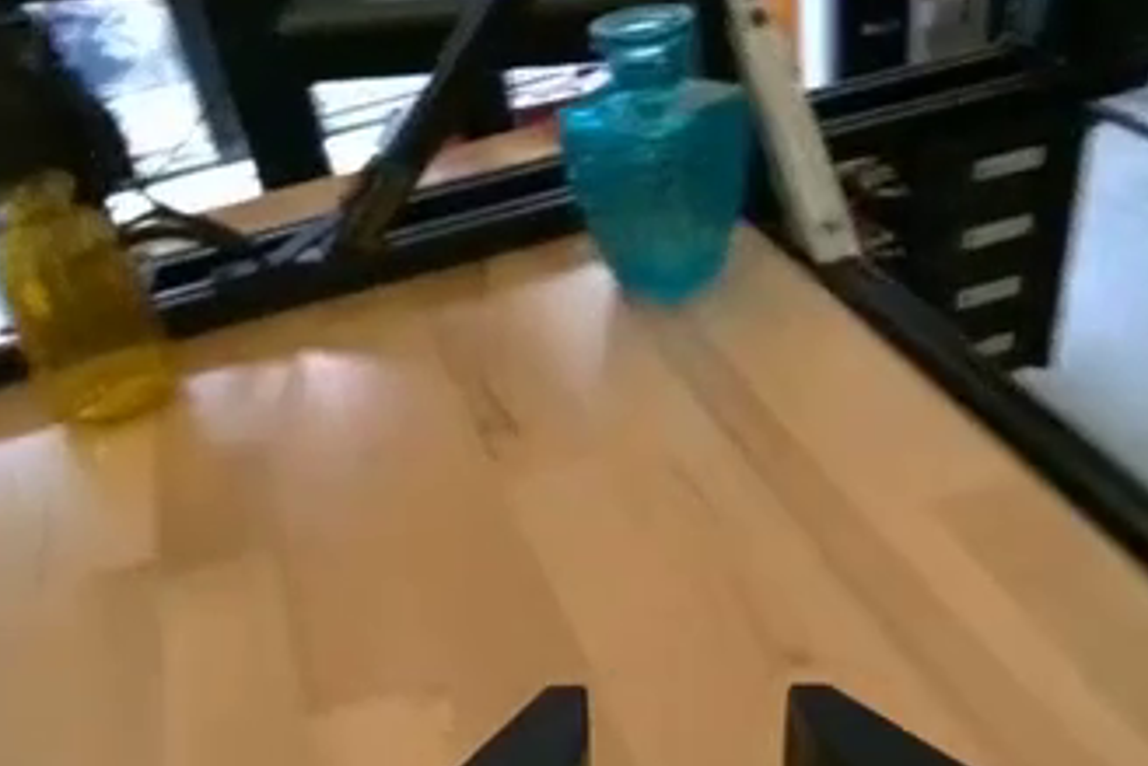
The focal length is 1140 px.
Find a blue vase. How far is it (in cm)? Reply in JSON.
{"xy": [656, 131], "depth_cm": 50.7}
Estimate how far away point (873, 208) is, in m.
0.675
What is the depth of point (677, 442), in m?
0.470
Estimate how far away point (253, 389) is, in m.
0.545
